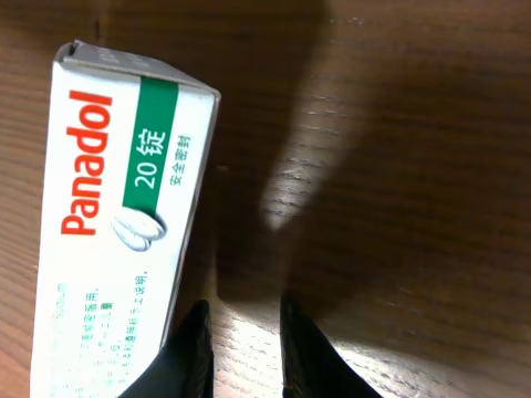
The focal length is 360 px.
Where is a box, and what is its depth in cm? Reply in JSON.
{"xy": [133, 110], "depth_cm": 6.3}
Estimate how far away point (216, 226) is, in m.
0.101
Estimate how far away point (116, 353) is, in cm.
8.3
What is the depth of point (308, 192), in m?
0.088
